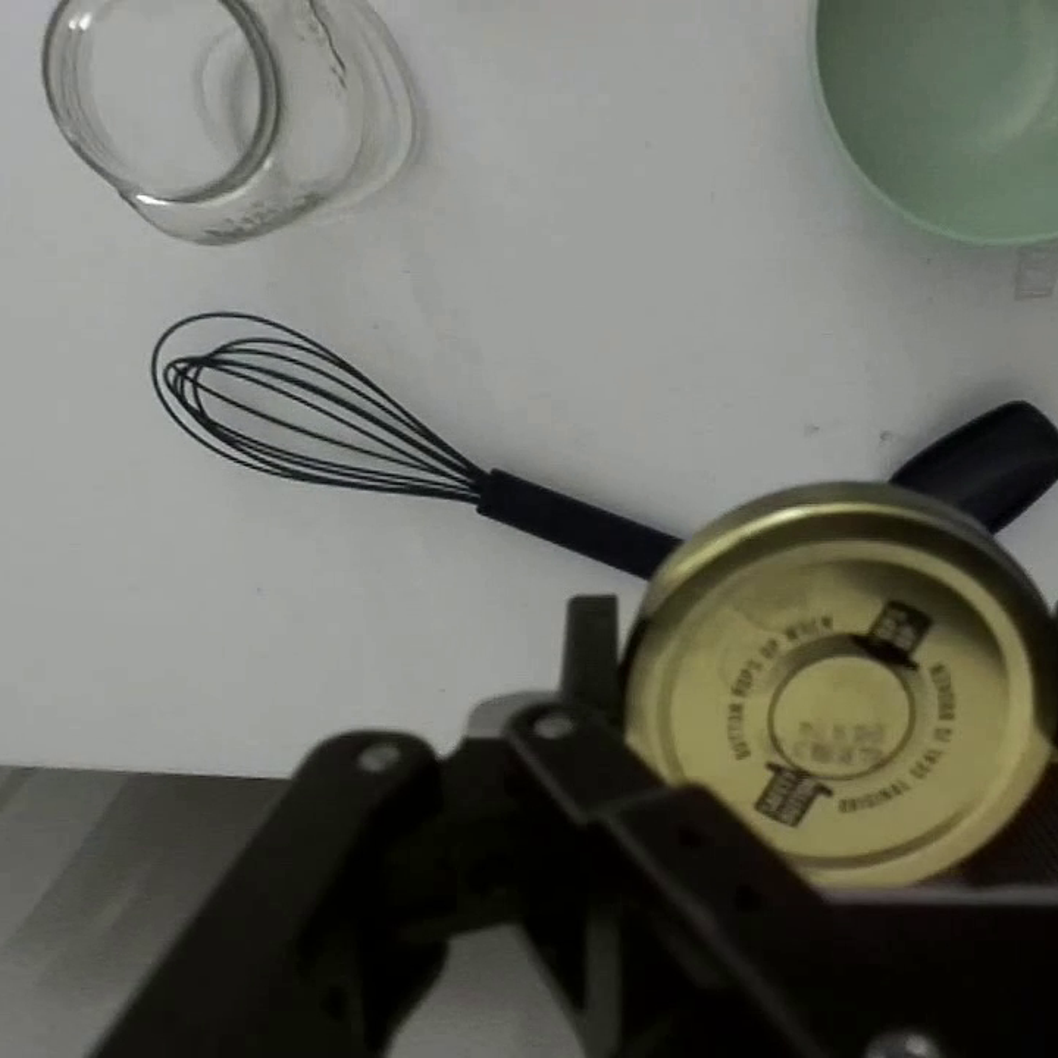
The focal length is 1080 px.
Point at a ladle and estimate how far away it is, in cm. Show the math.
Pixel: (988, 463)
Edges: (954, 431), (1020, 514)
Apparent size = √((1020 - 954)² + (514 - 431)²) = 106 px
Real size ≈ 4.6 cm
Distance = focal length × real size / apparent size = 1080 × 4.6 / 106 = 46.9 cm
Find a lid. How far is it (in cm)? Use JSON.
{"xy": [836, 720], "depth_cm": 16.7}
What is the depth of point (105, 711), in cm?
52.5
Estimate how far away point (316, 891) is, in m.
0.09
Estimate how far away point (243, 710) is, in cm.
52.6
